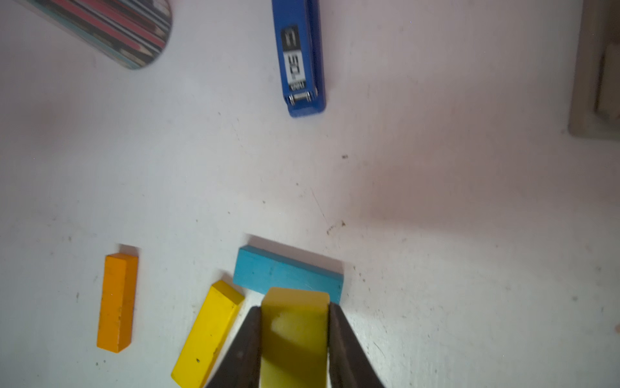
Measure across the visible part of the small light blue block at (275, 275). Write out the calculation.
Physical size ≈ 9.0 cm
Edges: (236, 263), (340, 295)
Apparent size = √((340 - 236)² + (295 - 263)²) = 109 px
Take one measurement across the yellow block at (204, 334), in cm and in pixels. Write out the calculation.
Physical size ≈ 3.1 cm
Edges: (191, 329), (222, 343)
Apparent size = √((222 - 191)² + (343 - 329)²) = 34 px
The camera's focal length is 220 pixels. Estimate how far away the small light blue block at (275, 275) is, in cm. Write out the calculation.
Depth = focal length × physical size / apparent size = 220 × 9.0 / 109 = 18.2 cm
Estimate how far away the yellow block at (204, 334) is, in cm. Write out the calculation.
Depth = focal length × physical size / apparent size = 220 × 3.1 / 34 = 20.1 cm
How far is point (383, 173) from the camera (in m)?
0.177
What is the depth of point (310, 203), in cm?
18.9
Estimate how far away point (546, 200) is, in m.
0.152
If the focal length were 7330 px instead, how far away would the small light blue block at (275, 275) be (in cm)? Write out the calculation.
Depth = focal length × physical size / apparent size = 7330 × 9.0 / 109 = 605.2 cm
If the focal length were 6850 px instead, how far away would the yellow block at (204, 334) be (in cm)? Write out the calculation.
Depth = focal length × physical size / apparent size = 6850 × 3.1 / 34 = 624.6 cm
